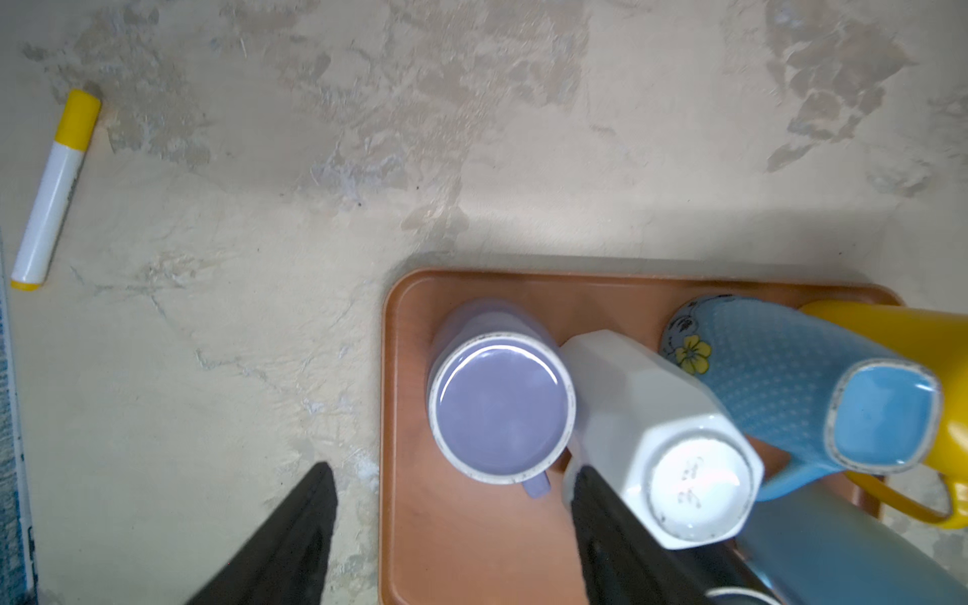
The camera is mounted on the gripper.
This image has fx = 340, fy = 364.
Seen from the gripper's frame, the fingertips reach the marker by moving 10.5 inches to the left, 2.8 inches up and 7.6 inches forward.
Looking down the gripper's axis, the fingertips are behind the handle at x=798, y=473 by 2.1 inches.
Looking through the camera, the purple mug is about 6.7 inches away.
